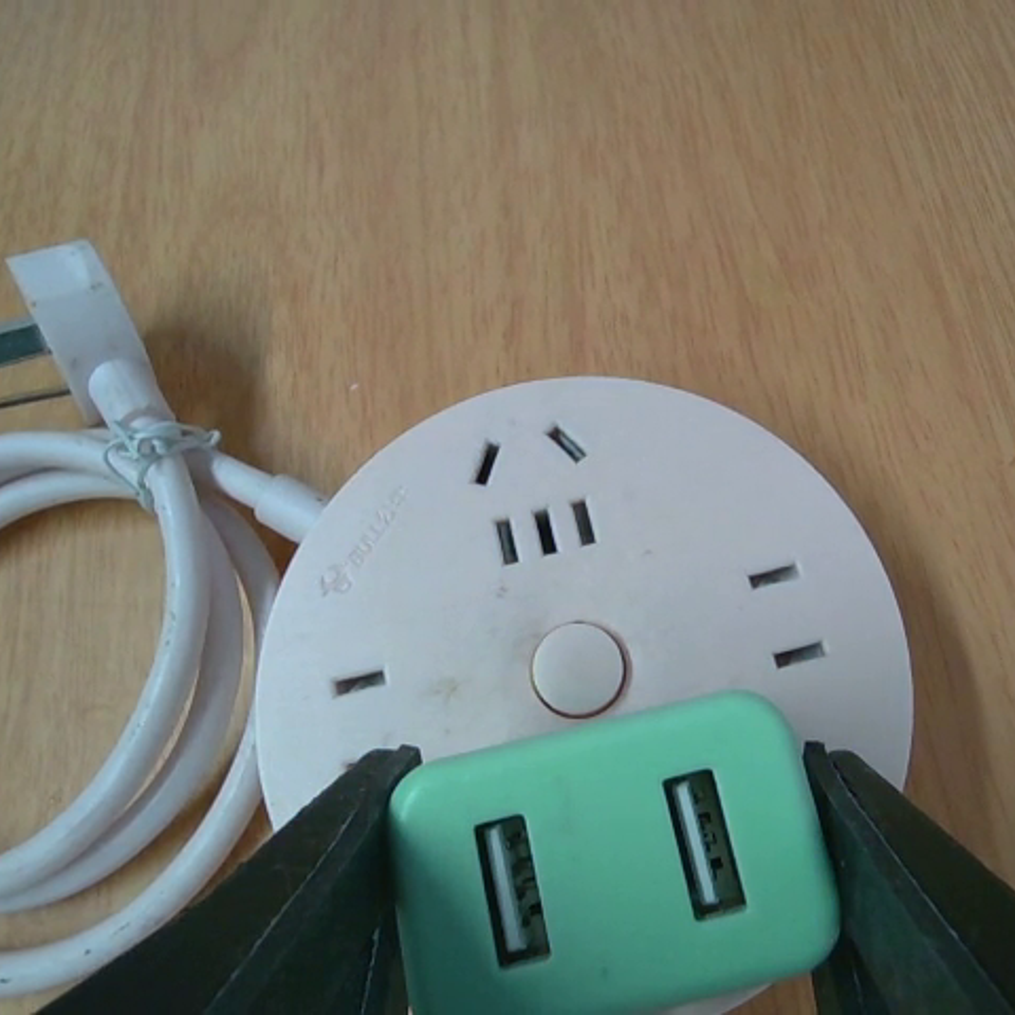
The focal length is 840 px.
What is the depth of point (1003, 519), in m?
0.16
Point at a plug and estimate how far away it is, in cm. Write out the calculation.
Pixel: (633, 861)
Endpoints: (398, 918), (816, 821)
Apparent size = sqrt((816 - 398)^2 + (918 - 821)^2) = 429 px
Real size ≈ 4.0 cm
Distance = focal length * real size / apparent size = 840 * 4.0 / 429 = 7.8 cm
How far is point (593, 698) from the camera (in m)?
0.12
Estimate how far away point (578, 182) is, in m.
0.20
